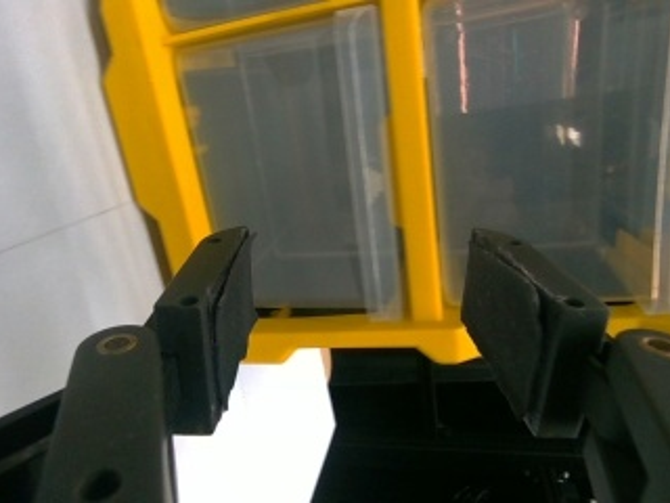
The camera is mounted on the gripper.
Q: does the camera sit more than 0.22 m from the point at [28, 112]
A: Nope.
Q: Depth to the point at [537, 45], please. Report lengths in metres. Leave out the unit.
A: 0.148
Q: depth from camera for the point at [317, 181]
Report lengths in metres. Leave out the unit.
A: 0.177
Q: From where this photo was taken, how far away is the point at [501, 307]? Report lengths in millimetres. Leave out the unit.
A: 91
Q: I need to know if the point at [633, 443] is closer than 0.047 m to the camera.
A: Nope.
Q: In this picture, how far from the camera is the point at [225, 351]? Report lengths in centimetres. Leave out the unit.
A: 8.2
